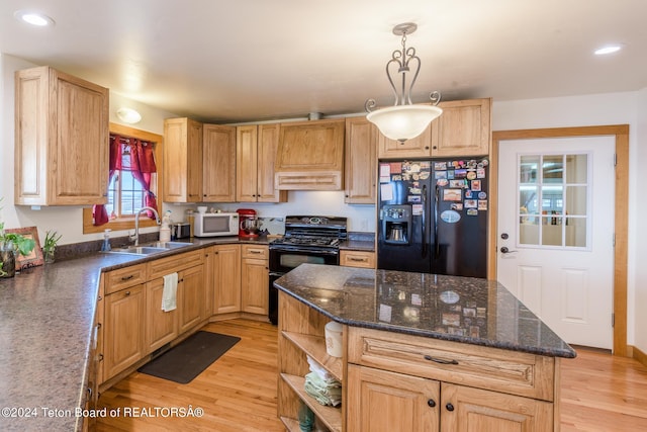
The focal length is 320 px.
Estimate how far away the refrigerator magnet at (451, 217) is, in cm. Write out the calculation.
Edge pixels: (439, 216), (461, 216)
Physical size: about 19.6 cm
Apparent size = 461 - 439 = 22 px
Distance from the camera = focal length * physical size / apparent size = 320 * 19.6 / 22 = 285.1 cm
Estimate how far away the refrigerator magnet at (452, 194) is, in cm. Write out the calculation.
Edge pixels: (442, 195), (461, 195)
Physical size: about 17.3 cm
Apparent size = 461 - 442 = 19 px
Distance from the camera = focal length * physical size / apparent size = 320 * 17.3 / 19 = 291.4 cm
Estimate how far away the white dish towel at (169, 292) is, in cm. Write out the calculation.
Edge pixels: (171, 273), (168, 312)
Physical size: about 35.1 cm
Apparent size = sqrt((171 - 168)^2 + (312 - 273)^2) = 39 px
Distance from the camera = focal length * physical size / apparent size = 320 * 35.1 / 39 = 288.0 cm
